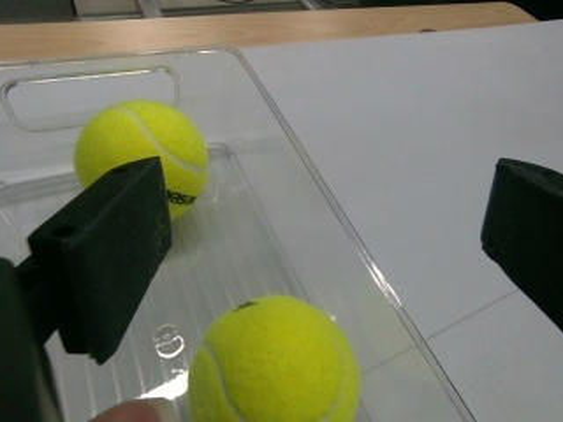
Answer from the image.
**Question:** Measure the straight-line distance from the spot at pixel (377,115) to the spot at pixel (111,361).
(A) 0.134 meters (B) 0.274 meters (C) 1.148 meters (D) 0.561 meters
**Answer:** B

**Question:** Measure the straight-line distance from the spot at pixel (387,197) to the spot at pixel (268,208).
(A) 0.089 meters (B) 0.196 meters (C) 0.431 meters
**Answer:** A

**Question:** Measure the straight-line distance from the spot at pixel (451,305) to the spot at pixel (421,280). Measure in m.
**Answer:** 0.023 meters.

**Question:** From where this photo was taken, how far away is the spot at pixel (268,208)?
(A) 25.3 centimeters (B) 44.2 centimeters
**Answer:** A

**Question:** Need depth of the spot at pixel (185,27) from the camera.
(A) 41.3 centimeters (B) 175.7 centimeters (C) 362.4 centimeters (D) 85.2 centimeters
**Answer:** A

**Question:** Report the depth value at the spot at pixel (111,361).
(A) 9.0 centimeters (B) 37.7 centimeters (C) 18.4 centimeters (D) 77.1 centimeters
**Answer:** C

